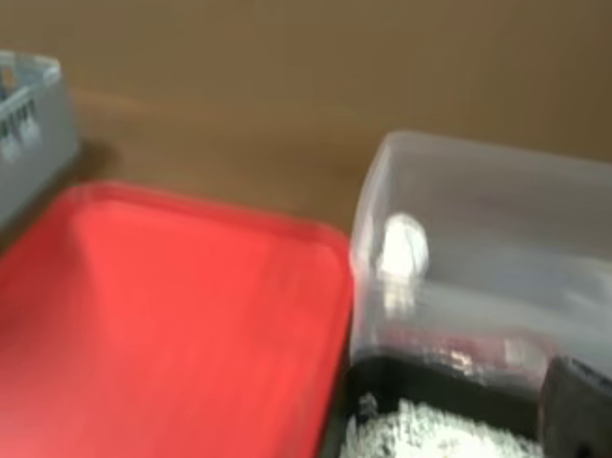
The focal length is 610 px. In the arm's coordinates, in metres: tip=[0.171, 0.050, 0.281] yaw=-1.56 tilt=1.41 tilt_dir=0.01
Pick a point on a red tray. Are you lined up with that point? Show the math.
Red tray: pixel (137, 343)
Spot straight below the gripper: below the picture
Gap right in the picture ≈ -0.084 m
Gap up in the picture ≈ 0.249 m
Picture right, in the arm's axes = (cos(yaw), sin(yaw)) = (cos(-1.56), sin(-1.56)) = (0.011, -1.000)
Picture up, in the arm's axes = (-sin(yaw), cos(yaw)) = (1.000, 0.011)
Move = gap right × picture right + gap up × picture up = -0.084 × (0.011, -1.000) + 0.249 × (1.000, 0.011) = (0.248, 0.087) m
New position = tip + move = (0.171, 0.050) + (0.248, 0.087) = (0.419, 0.137) m
Length of the move = √(0.248² + 0.087²) = 0.263 m
Lined up (within 0.02 m)? 0.263 ≥ 0.02, so no
